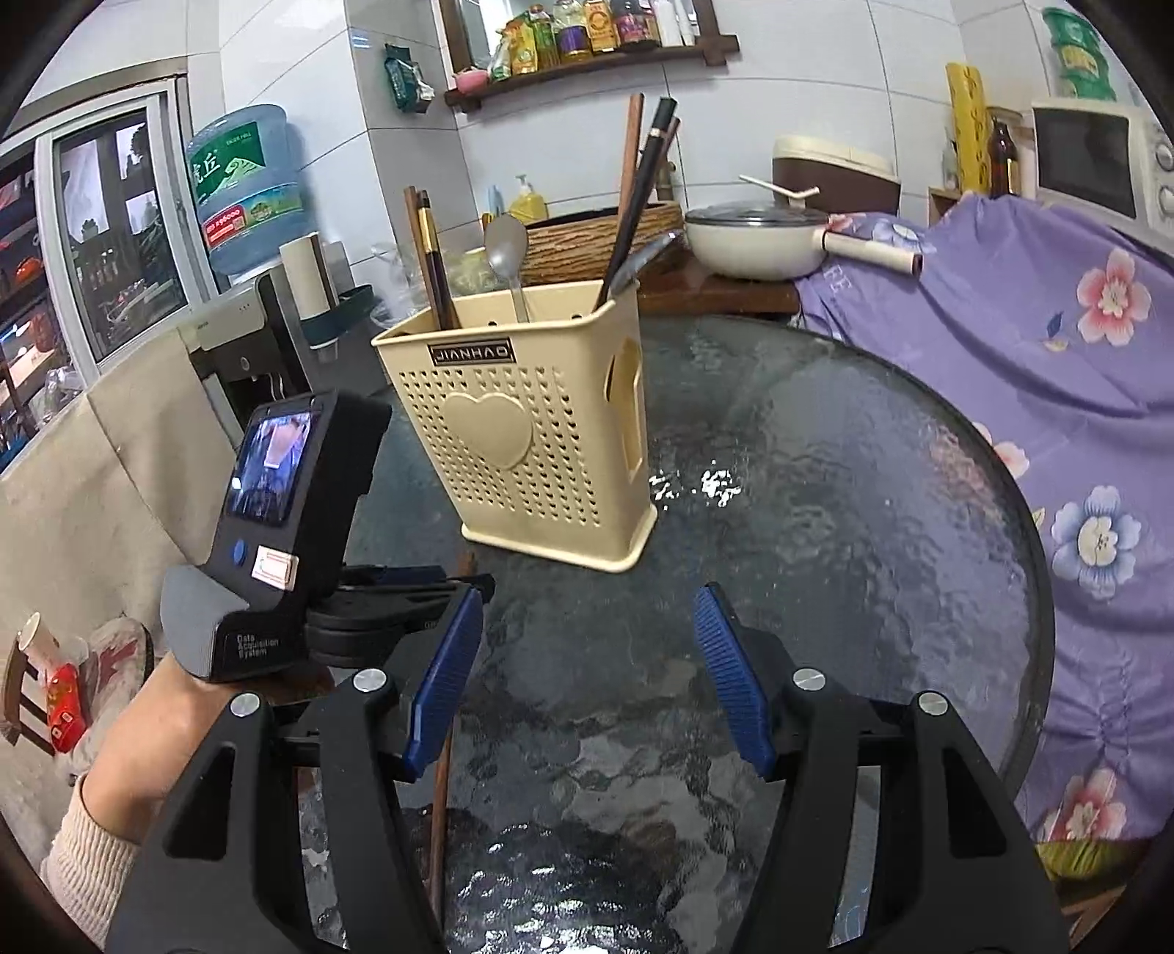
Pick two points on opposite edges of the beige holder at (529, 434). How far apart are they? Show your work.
True size ≈ 16.9 cm
Opposite edges: (502, 291), (526, 553)
Apparent size = √((526 - 502)² + (553 - 291)²) = 263 px
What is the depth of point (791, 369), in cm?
44.9
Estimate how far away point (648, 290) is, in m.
0.774
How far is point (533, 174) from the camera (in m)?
1.047
